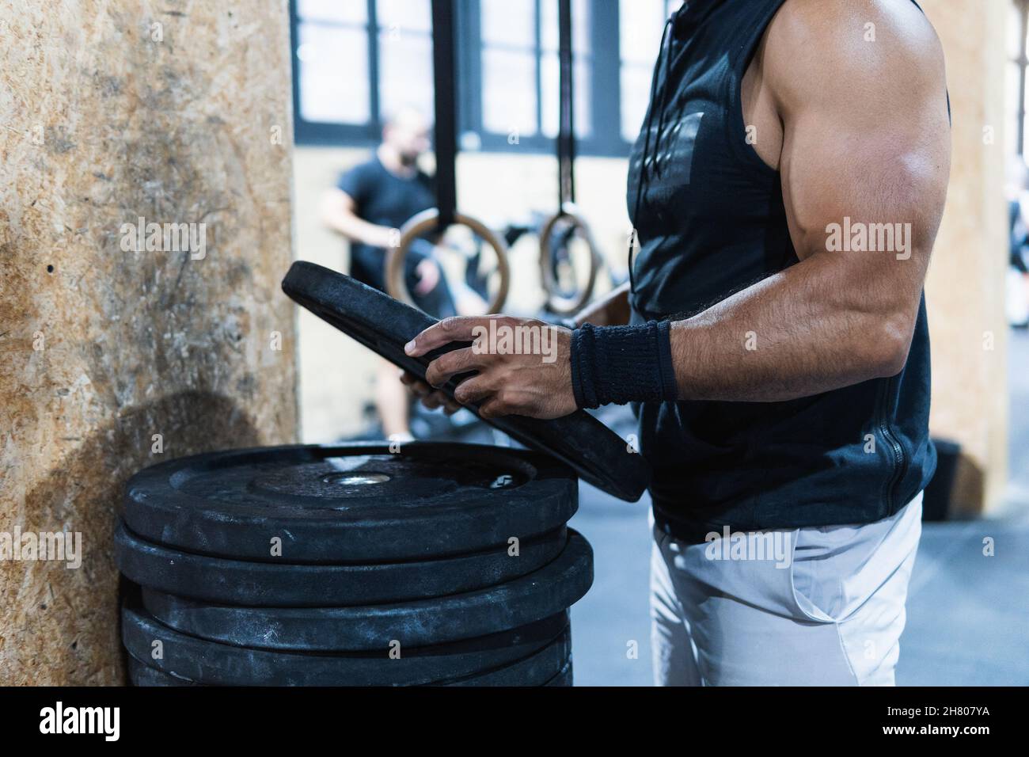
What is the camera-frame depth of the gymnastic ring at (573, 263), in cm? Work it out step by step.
Edge pixels: (569, 210), (569, 317)
Physical span across the view ≈ 27.1 cm
Span in the image = 317 - 210 = 107 px
Focal length ≈ 990 px
Depth = focal length * physical span / span in the image = 990 * 27.1 / 107 = 250.7 cm
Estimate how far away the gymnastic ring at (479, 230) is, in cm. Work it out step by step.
Edge pixels: (386, 262), (509, 262)
Physical span across the view ≈ 26.4 cm
Span in the image = 509 - 386 = 123 px
Depth = focal length * physical span / span in the image = 990 * 26.4 / 123 = 212.5 cm
